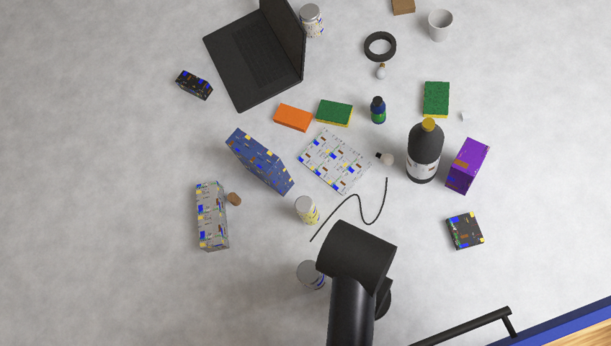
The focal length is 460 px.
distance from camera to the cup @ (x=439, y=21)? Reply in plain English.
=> Looks like 5.0 feet.
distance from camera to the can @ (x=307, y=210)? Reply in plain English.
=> Looks like 4.1 feet.
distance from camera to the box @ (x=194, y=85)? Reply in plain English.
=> Looks like 5.1 feet.
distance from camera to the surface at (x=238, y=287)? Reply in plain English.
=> Looks like 4.4 feet.
